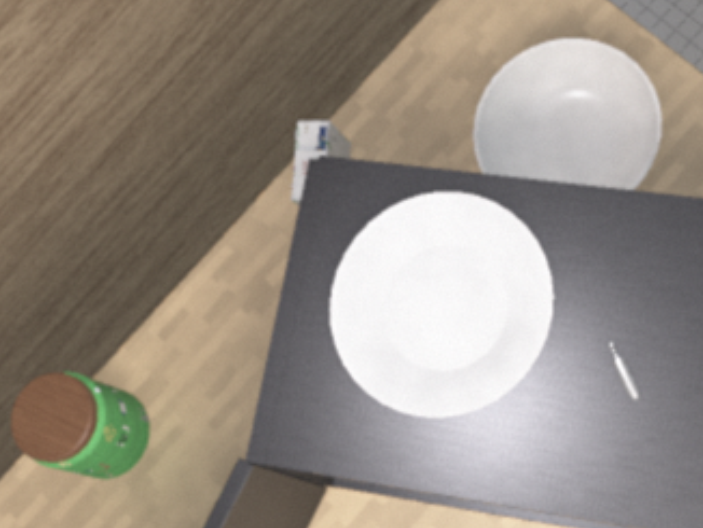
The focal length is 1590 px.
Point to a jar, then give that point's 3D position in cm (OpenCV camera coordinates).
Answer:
(80,425), at (-22.3, 13.3, 134.6)

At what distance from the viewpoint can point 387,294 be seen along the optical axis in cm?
121.6

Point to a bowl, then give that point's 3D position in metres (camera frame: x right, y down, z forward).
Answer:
[570,117], at (0.194, -0.130, 1.396)

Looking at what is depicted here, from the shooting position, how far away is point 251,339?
1.443 m

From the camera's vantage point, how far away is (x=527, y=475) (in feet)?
3.788

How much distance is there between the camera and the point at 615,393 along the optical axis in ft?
3.768

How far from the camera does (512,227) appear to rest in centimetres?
118.3

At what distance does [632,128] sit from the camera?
4.493 ft

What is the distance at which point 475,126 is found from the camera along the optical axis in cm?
138.0

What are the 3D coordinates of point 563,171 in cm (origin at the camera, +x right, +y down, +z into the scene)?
(18.6, -8.1, 138.6)

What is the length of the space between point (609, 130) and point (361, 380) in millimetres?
355

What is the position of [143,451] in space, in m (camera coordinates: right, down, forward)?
(-0.184, 0.166, 1.439)

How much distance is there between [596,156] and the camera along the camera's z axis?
138.0 centimetres

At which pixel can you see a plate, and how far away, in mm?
[440, 304], 1201 mm

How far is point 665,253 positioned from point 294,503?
38.4cm
